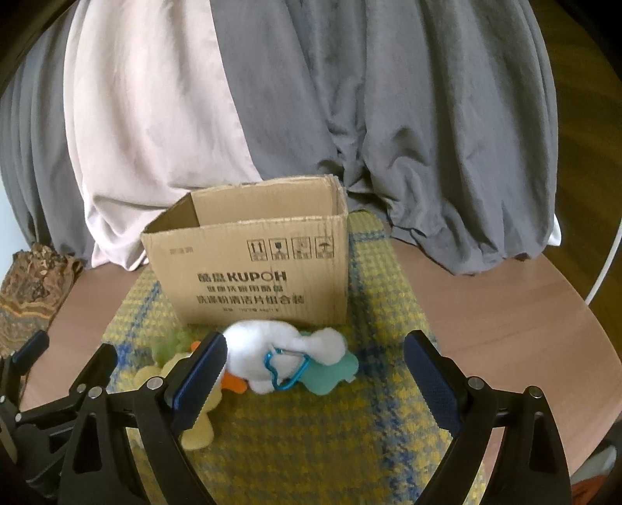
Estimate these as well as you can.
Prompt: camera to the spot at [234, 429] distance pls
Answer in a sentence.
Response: The depth of the spot at [234, 429] is 19.4 centimetres.

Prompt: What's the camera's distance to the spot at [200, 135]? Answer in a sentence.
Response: The distance from the camera to the spot at [200, 135] is 37.8 centimetres.

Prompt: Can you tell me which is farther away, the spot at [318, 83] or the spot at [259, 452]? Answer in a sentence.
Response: Comparing the spot at [318, 83] with the spot at [259, 452], the object at greater depth is the spot at [318, 83].

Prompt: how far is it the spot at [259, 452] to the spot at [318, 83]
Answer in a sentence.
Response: The Euclidean distance from the spot at [259, 452] to the spot at [318, 83] measures 52.9 centimetres.

